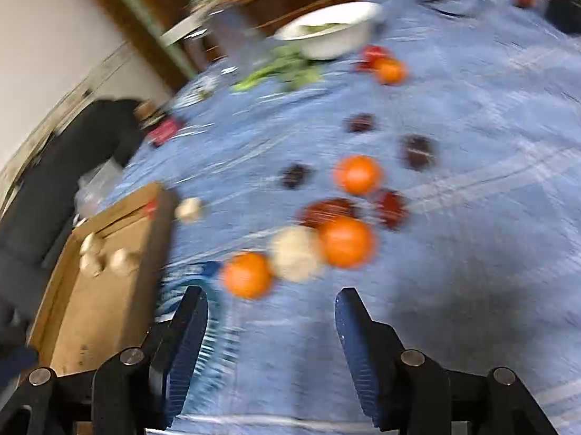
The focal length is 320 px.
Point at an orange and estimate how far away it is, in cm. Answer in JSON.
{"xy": [246, 275], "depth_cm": 22.3}
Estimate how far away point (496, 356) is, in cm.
12.1
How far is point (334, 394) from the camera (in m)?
0.157
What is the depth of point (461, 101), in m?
0.238
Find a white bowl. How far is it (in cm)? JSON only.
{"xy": [333, 42], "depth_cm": 39.2}
